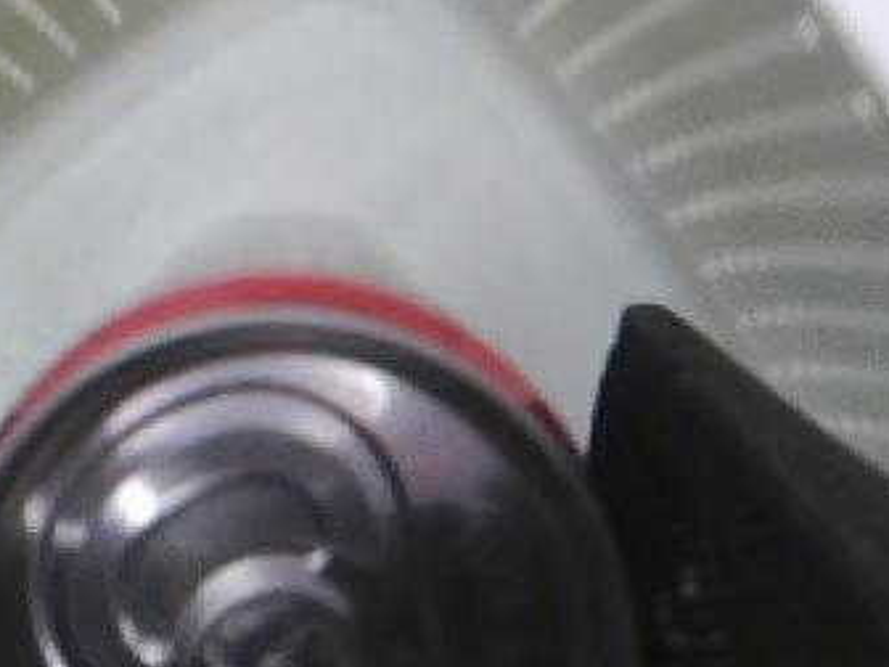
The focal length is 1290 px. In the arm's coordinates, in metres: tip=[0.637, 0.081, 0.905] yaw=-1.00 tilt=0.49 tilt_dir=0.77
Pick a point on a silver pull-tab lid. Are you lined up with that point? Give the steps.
Silver pull-tab lid: pixel (287, 612)
Spot straight below the gripper: (263, 425)
Gap right in the picture ≈ 0.005 m
Gap up in the picture ≈ -0.008 m
Picture right, in the arm's axes = (cos(yaw), sin(yaw)) = (cos(-1.00), sin(-1.00)) = (0.540, -0.841)
Picture up, in the arm's axes = (-sin(yaw), cos(yaw)) = (0.841, 0.540)
Move = gap right × picture right + gap up × picture up = 0.005 × (0.540, -0.841) + (-0.008) × (0.841, 0.540) = (-0.004, -0.009) m
Target = tip + move = (0.637, 0.081) + (-0.004, -0.009) = (0.633, 0.072) m
Length of the move = √((-0.004)² + (-0.009)²) = 0.010 m
Lined up (within 0.02 m)? 0.010 < 0.02, so yes
